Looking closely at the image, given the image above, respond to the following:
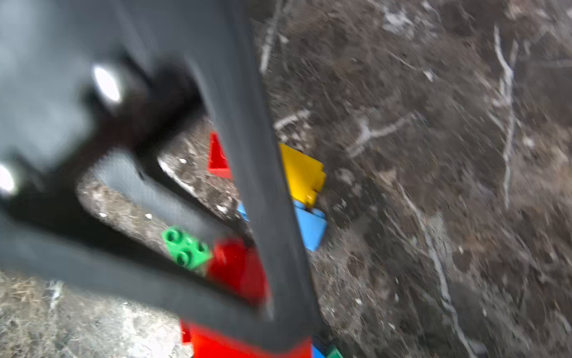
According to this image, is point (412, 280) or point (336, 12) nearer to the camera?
point (412, 280)

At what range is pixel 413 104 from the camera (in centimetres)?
25.8

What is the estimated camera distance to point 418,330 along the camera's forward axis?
0.653 ft

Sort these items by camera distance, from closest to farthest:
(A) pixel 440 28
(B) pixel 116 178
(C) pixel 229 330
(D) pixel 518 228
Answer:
(C) pixel 229 330 < (B) pixel 116 178 < (D) pixel 518 228 < (A) pixel 440 28

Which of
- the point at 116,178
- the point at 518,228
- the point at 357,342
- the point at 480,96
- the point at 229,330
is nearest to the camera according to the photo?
the point at 229,330

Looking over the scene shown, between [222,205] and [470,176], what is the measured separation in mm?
214

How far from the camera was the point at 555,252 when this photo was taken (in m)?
0.21

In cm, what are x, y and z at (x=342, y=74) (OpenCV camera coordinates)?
(5.3, -9.0, 27.0)

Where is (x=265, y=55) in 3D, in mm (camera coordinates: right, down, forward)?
(-20, -111, 279)

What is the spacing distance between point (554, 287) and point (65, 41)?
0.31m

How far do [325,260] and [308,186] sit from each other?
0.06 meters

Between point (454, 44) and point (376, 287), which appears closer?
point (376, 287)

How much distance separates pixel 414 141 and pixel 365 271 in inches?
4.60

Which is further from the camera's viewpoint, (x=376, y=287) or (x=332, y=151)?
(x=332, y=151)

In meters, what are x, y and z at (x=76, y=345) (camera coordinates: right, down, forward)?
(-0.166, 0.123, 0.202)

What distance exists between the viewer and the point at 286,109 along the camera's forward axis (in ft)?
0.85

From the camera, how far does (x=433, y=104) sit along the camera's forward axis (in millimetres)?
257

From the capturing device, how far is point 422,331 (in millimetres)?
199

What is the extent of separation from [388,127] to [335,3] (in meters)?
0.14

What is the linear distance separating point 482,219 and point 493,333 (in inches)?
3.22

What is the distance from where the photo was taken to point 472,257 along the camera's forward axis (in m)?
0.21

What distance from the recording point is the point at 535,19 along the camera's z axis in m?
0.28

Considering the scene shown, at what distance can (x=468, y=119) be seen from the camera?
25.1 centimetres
